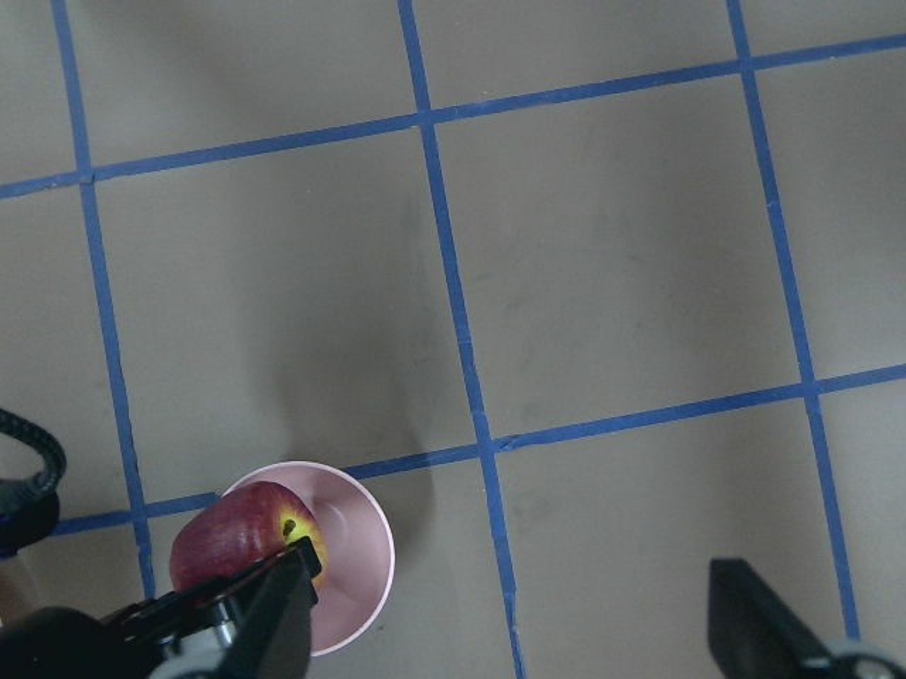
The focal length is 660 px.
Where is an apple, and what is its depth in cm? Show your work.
Position in the image: (234, 538)
Edge pixels: (178, 536), (322, 533)
Apparent size = sqrt((322 - 178)^2 + (536 - 533)^2) = 144 px
Physical size ≈ 8.1 cm
Distance from the camera = focal length * physical size / apparent size = 660 * 8.1 / 144 = 37.1 cm
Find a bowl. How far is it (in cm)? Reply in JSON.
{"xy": [361, 567], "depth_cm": 44.3}
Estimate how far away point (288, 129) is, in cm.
46.1
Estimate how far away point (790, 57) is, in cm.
47.3
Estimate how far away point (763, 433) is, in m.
0.463
